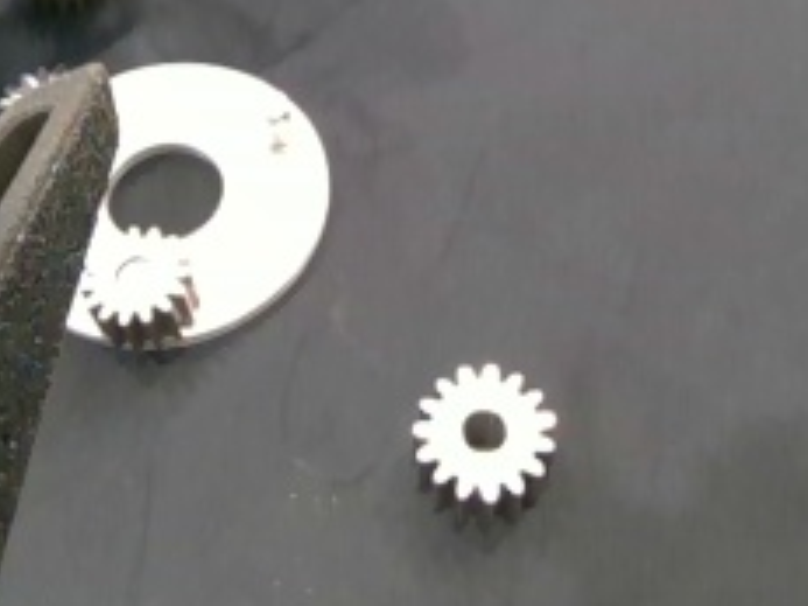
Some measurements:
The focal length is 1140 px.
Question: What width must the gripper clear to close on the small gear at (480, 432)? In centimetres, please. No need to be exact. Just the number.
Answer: 5

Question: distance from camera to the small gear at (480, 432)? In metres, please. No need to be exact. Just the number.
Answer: 0.42

